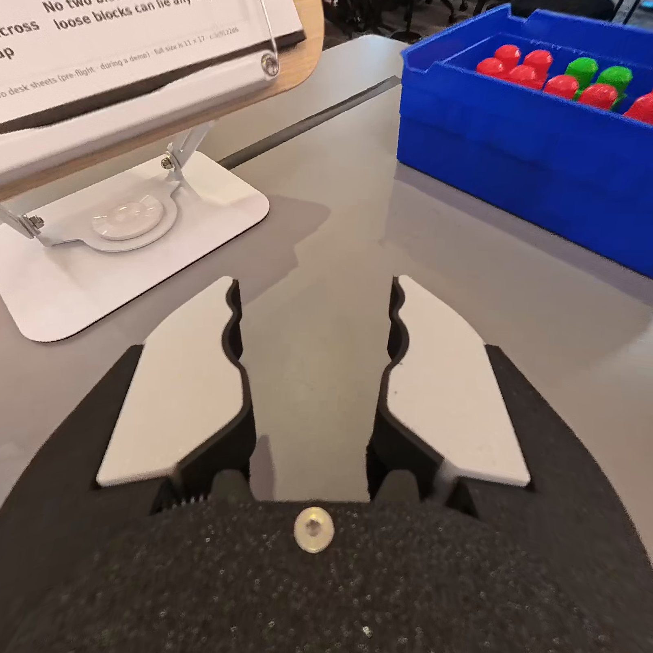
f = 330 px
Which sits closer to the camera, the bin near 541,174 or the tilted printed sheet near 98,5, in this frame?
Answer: The tilted printed sheet is in front.
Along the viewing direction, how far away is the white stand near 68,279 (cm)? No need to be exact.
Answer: About 26 centimetres from the camera.
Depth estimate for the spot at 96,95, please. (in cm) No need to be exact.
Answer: I'd estimate 15 centimetres.
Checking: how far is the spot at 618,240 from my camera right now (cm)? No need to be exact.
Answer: Looks like 27 centimetres.
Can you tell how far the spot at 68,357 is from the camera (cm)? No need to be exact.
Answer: Depth: 23 centimetres.
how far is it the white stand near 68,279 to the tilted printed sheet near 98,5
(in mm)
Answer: It's about 192 millimetres.
